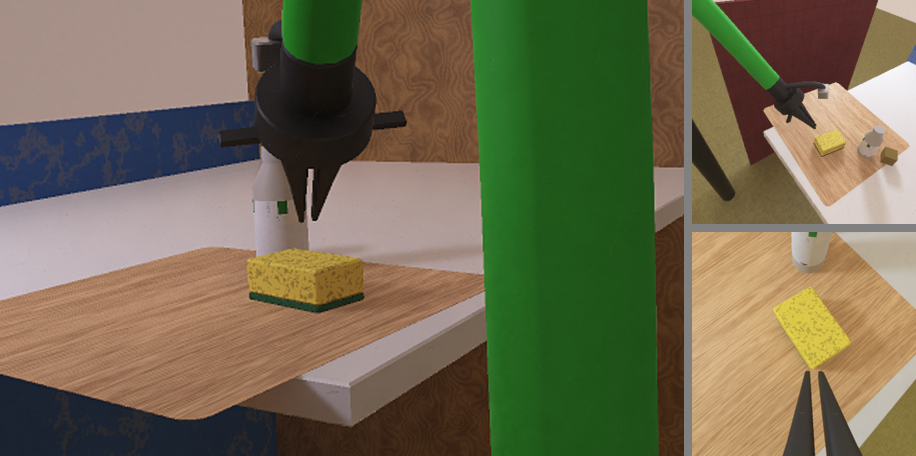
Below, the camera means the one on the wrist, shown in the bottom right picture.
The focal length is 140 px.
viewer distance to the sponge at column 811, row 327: 0.164 meters
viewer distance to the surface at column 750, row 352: 0.190 meters
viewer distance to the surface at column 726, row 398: 0.178 meters
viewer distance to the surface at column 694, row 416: 0.171 meters
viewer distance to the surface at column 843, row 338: 0.165 meters
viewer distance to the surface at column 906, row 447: 0.965 meters
